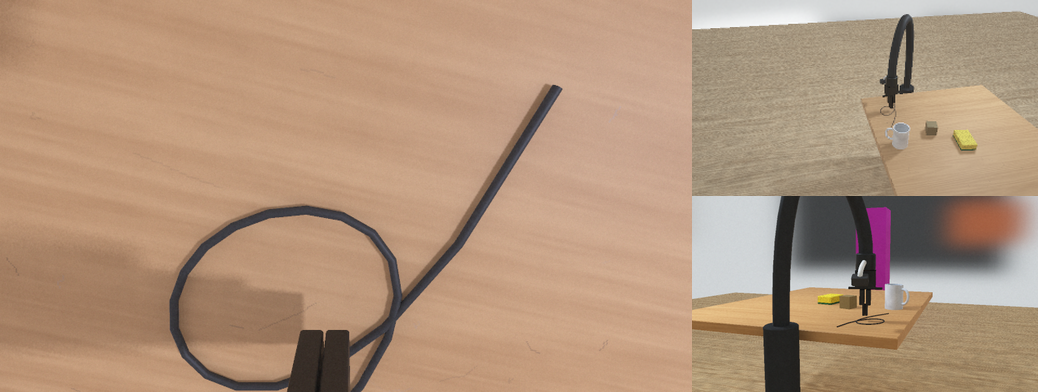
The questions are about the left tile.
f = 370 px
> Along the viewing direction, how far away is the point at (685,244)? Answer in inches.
5.2
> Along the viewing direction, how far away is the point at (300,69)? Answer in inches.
4.5
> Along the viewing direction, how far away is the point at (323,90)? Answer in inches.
4.6
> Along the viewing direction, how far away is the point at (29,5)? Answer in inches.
4.3
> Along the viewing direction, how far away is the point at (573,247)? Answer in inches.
5.2
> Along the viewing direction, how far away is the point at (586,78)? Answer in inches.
4.5
